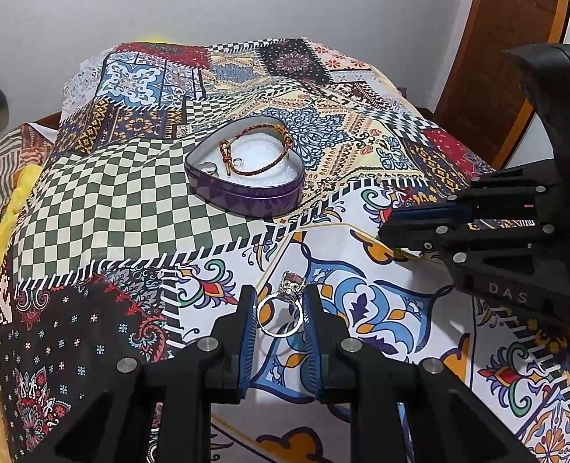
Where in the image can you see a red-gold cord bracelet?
[257, 153]

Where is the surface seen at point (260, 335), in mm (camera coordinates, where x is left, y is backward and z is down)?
(14, -151, 62)

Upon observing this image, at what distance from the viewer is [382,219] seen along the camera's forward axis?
186 mm

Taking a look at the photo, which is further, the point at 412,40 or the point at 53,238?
the point at 412,40

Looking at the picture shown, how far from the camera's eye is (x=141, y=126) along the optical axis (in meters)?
0.339

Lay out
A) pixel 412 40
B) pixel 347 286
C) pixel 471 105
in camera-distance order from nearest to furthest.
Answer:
pixel 347 286, pixel 412 40, pixel 471 105

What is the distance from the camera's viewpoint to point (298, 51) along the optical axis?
622 millimetres

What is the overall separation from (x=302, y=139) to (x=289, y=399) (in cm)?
24.9

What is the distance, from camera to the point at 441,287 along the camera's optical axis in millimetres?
147

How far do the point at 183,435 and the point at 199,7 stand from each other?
144.2cm

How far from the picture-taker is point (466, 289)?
10.1cm

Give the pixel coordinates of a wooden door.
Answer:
[512,41]

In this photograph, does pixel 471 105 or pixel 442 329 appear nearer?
pixel 442 329

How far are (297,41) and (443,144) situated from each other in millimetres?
559

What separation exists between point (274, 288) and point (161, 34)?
1365 millimetres

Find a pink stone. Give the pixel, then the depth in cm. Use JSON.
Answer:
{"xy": [282, 311], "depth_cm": 15.8}

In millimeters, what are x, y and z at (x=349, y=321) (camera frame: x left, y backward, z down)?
(-33, -131, 47)

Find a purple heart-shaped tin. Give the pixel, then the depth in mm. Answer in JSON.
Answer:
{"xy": [243, 179], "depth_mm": 210}

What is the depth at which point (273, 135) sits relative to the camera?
0.230 m

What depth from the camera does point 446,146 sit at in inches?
12.91

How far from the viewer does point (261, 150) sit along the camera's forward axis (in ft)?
0.744
